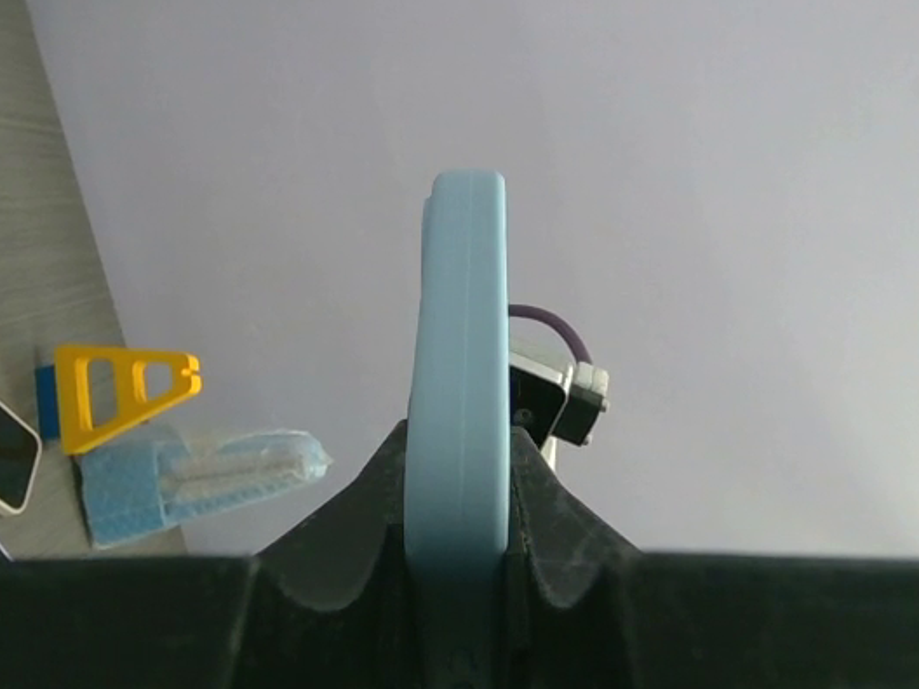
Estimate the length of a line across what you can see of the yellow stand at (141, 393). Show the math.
Physical span ≈ 13.1 cm
Edges: (58, 401), (201, 389)
Span in the image = √((201 - 58)² + (401 - 389)²) = 144 px
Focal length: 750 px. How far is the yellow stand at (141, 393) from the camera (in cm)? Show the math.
Distance from the camera = focal length · physical span / span in the image = 750 · 13.1 / 144 = 68.2 cm
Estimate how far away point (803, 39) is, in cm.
77.5
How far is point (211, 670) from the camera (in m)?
0.034
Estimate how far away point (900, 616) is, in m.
0.033
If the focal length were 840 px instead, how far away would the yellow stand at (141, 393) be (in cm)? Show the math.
Distance from the camera = focal length · physical span / span in the image = 840 · 13.1 / 144 = 76.4 cm
